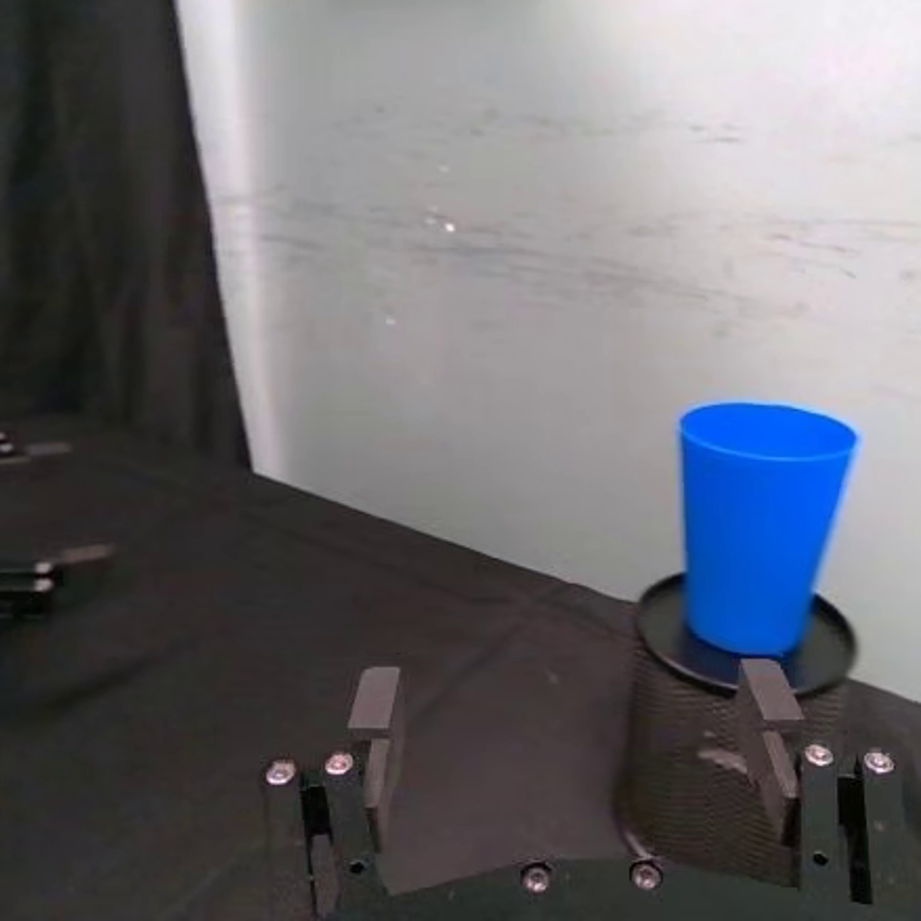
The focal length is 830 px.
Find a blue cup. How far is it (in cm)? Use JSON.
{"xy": [766, 464], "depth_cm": 26.7}
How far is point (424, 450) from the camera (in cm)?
98.3
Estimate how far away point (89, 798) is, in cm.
35.1
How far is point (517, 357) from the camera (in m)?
0.874
